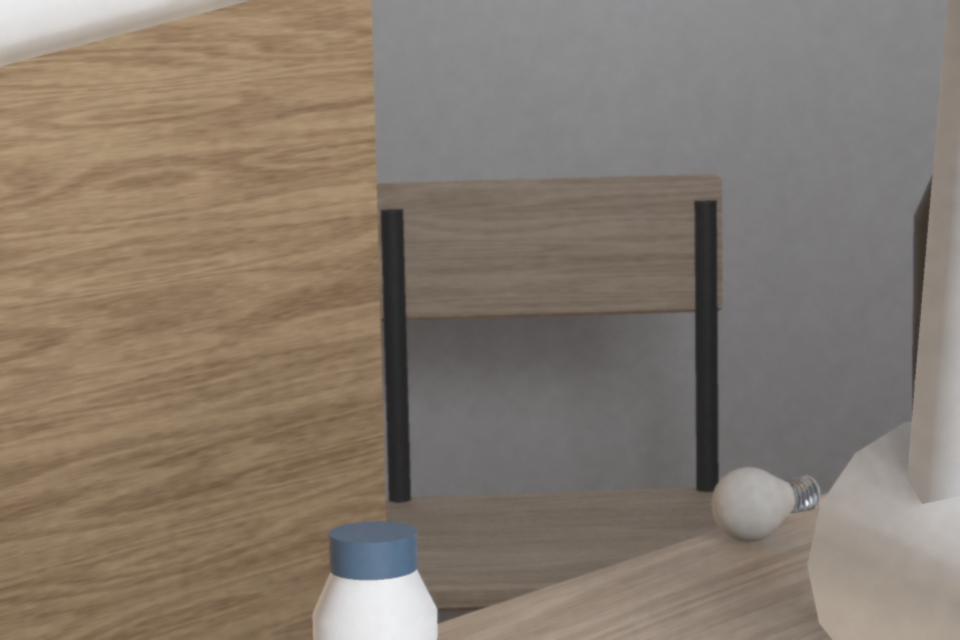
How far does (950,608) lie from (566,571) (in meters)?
2.17

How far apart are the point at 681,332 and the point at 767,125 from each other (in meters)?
0.32

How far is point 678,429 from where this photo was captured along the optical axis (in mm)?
3779

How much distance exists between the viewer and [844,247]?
374.7 centimetres

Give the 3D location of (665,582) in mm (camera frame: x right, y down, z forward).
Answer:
(83, 117, 1154)

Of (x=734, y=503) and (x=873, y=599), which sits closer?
(x=873, y=599)

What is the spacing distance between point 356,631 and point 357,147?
2.248ft

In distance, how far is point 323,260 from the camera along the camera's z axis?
1506 mm

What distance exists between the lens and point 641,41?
12.078ft

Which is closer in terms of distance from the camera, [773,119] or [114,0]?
[114,0]

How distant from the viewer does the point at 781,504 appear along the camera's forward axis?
47.66 inches

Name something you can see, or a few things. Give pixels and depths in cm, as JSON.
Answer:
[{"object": "bulb", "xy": [760, 502], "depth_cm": 120.4}]

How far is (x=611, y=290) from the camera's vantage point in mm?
3141

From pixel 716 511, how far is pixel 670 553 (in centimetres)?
3.1

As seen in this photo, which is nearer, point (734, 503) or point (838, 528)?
point (838, 528)

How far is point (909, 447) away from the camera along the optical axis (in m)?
0.72

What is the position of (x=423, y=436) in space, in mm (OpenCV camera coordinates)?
(-82, 170, 3760)

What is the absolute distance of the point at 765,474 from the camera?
121.4cm
